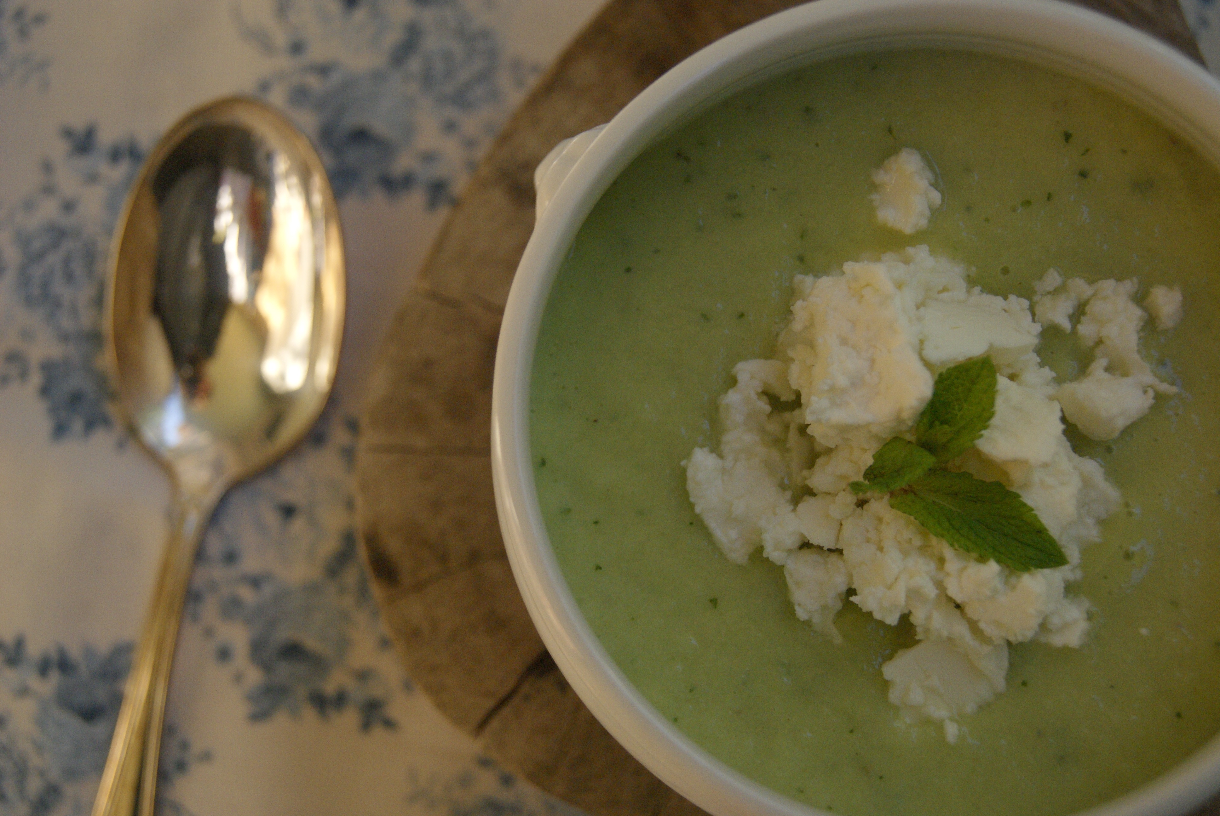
Operator: What's the real length of the green mint leaf at <980, 520>, longest dimension?
Robot: 26 millimeters.
Operator: What does the crumbled feta cheese at <885, 397> measure across?
Robot: 64 millimeters.
Operator: depth from camera for the green mint leaf at <980, 520>
Robot: 197 millimeters.
Operator: Set the gripper width for the green mint leaf at <980, 520>: how wide is it?
Robot: 12 millimeters.
